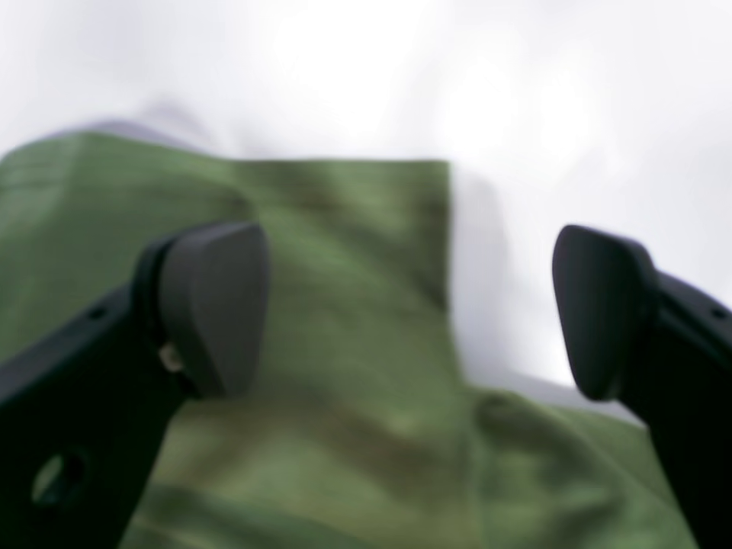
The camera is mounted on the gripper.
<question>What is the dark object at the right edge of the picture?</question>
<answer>A gripper finger</answer>
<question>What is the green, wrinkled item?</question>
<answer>A piece of fabric</answer>
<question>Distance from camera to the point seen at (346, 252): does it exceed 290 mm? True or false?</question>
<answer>false</answer>
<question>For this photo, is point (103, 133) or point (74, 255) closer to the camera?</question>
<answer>point (74, 255)</answer>
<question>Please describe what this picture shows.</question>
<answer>A blurry close-up shows a crumpled piece of green fabric on a white surface, with the dark fingers of a gripper at the left and right edges.</answer>
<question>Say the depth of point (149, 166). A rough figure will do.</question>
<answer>121 mm</answer>
